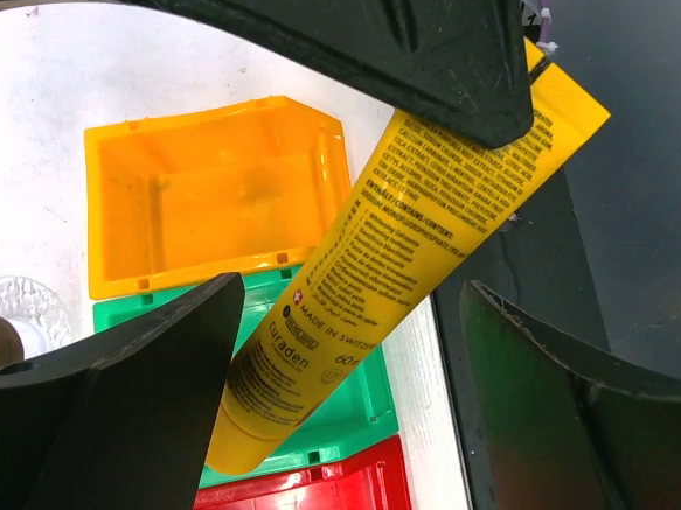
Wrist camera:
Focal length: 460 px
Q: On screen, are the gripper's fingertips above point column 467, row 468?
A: Yes
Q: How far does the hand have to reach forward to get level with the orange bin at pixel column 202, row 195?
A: 185 mm
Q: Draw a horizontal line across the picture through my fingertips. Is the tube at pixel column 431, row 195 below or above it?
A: Above
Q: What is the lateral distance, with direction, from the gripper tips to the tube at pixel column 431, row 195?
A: 20 mm to the right
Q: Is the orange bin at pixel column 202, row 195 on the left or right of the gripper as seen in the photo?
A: Left
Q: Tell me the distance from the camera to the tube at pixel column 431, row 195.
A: 107 mm
